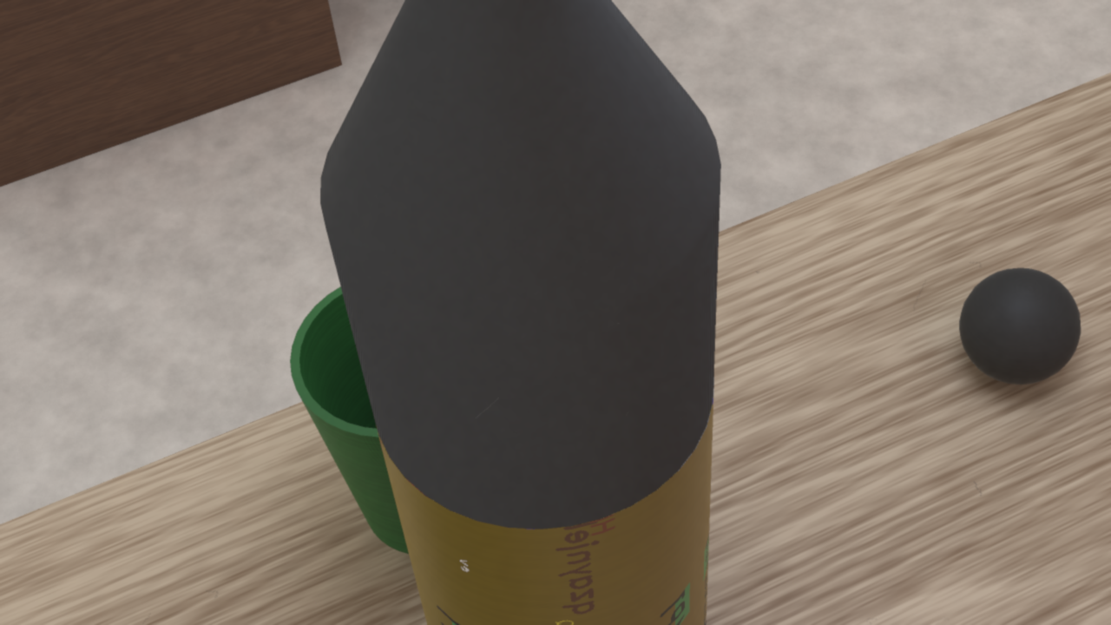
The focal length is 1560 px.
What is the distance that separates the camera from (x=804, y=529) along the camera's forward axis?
54.8 centimetres

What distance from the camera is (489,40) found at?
0.292 m

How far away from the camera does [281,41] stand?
202.8cm

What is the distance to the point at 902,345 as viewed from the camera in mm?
596

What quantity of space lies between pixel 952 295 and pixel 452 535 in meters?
0.293

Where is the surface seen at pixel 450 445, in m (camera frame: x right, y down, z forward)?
(-0.024, 0.030, 0.355)

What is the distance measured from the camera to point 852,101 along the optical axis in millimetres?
2005

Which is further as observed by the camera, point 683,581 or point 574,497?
point 683,581

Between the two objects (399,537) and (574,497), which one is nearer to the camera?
(574,497)

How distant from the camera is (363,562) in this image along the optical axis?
0.550 meters

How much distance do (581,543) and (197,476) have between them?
0.788 feet

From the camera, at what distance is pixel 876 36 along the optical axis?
81.90 inches

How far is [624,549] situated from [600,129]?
128 mm

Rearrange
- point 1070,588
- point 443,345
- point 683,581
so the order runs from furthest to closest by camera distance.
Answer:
point 1070,588 → point 683,581 → point 443,345

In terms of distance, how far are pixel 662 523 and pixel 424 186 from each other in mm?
127

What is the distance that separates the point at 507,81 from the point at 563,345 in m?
0.058

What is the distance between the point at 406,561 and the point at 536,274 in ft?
0.860

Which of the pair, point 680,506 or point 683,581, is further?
point 683,581

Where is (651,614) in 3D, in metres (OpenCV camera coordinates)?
(0.026, 0.082, 0.425)

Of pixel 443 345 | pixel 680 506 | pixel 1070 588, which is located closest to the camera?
pixel 443 345

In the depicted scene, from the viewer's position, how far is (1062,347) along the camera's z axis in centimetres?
55.5

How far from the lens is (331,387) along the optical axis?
1.723 feet

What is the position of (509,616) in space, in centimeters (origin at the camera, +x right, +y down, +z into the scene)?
(-1.2, 8.0, 41.1)
